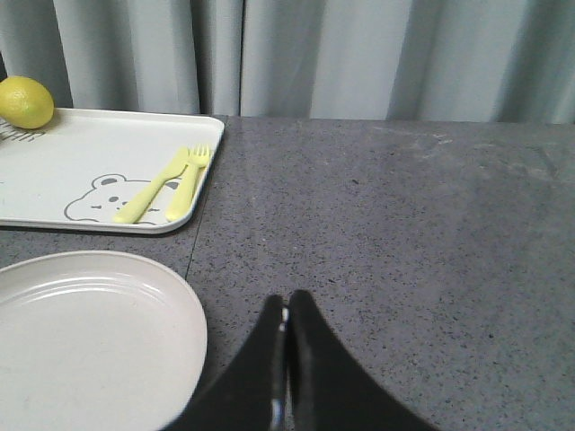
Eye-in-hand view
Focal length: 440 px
Who's farther from the camera here, point (337, 111) or point (64, 346)? Point (337, 111)
is point (207, 375) nearer to camera compared to point (561, 215) Yes
Length of the straight line joining point (337, 111) and point (441, 198)? 26.7 cm
Point (118, 134) or point (408, 216), farther from camera? Point (118, 134)
the depth at point (441, 198)? 49.6 cm
